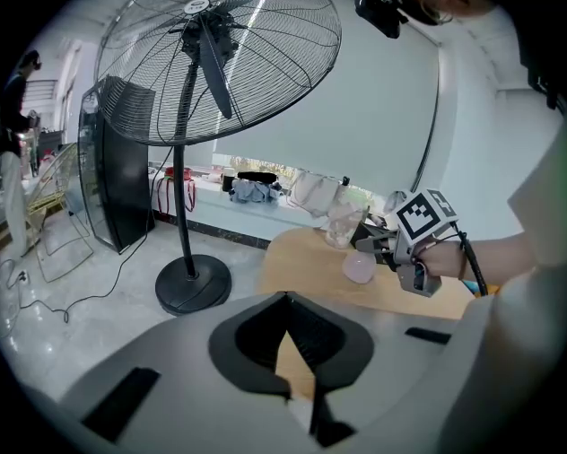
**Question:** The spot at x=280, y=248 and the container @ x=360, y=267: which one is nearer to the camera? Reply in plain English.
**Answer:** The container @ x=360, y=267, it seems.

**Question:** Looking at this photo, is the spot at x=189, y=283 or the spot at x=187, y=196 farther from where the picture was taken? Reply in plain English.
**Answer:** Looks like the spot at x=187, y=196.

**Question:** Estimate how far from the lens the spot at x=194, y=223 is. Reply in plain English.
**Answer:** About 978 millimetres from the camera.

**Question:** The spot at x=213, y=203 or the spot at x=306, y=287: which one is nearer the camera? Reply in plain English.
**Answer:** Looks like the spot at x=306, y=287.

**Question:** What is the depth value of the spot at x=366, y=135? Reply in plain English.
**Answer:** It's about 792 millimetres away.

